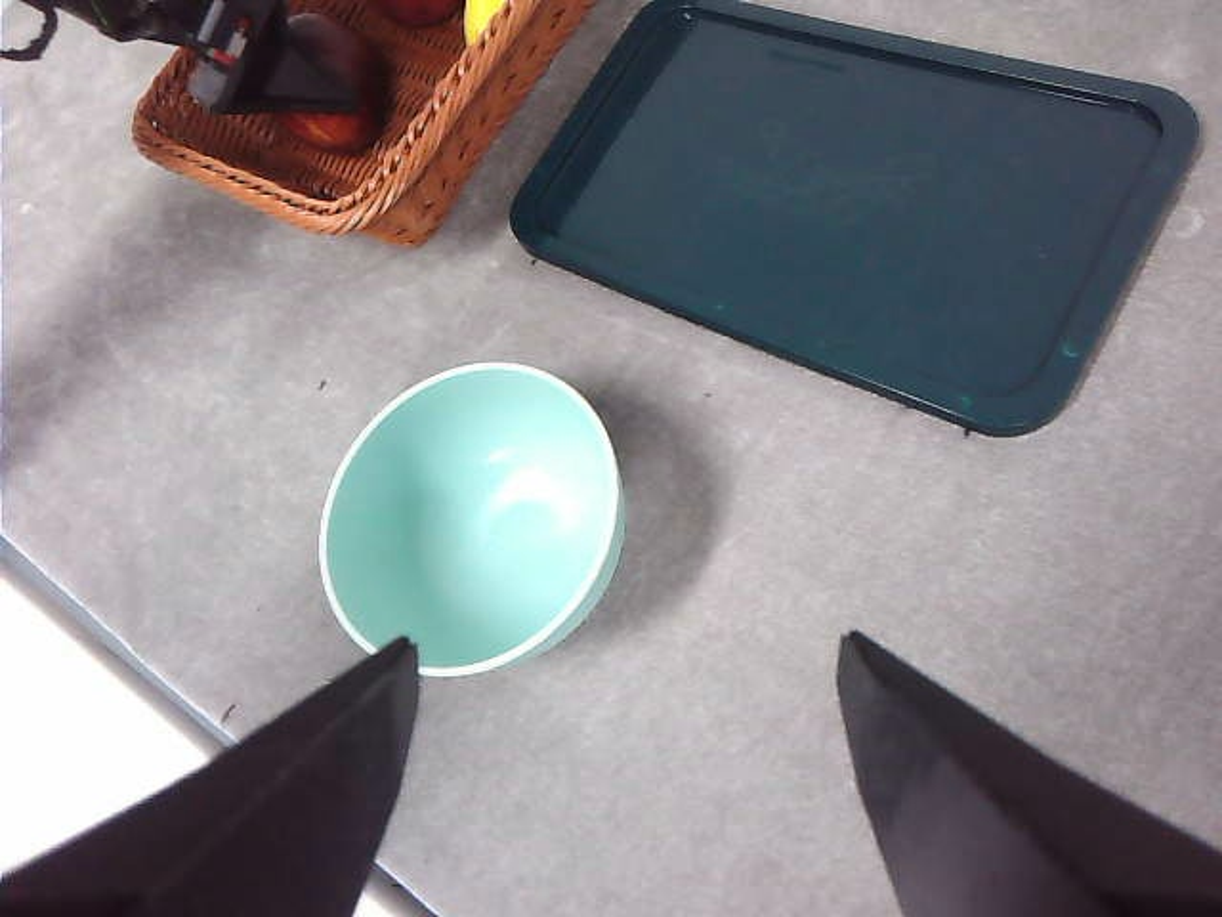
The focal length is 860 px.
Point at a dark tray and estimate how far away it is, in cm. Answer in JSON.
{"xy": [860, 213], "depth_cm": 37.1}
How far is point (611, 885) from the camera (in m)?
0.305
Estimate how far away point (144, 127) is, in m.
0.445
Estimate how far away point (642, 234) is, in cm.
40.2
